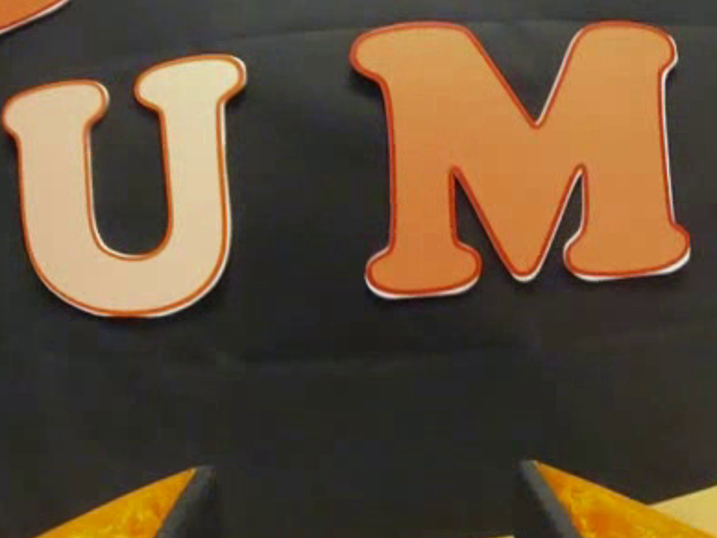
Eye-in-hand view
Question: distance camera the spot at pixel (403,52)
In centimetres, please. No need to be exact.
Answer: Approx. 61 cm.

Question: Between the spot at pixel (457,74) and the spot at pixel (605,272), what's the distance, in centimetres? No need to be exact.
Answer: Approx. 30 cm.

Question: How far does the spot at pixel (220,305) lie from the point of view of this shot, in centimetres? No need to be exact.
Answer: Approx. 65 cm.

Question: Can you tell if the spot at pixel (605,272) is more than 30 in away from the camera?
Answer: No.

